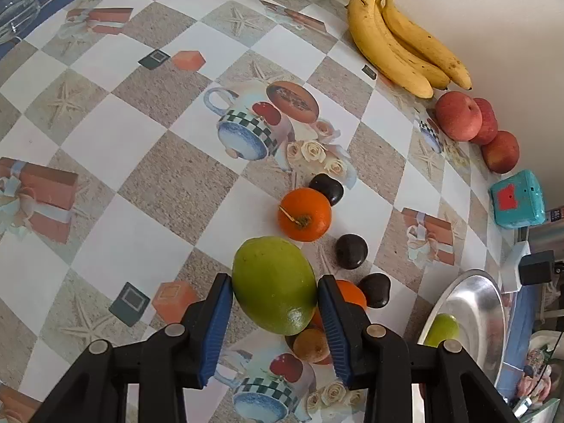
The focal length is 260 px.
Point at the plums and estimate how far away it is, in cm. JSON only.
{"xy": [351, 250], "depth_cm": 18.9}
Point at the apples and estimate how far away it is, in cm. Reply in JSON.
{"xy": [457, 115], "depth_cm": 27.3}
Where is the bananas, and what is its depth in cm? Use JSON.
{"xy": [400, 42], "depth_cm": 29.5}
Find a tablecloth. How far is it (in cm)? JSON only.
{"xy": [164, 182], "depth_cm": 17.3}
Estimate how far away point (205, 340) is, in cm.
7.3
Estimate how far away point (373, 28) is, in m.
0.260
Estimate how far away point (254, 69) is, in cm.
22.3
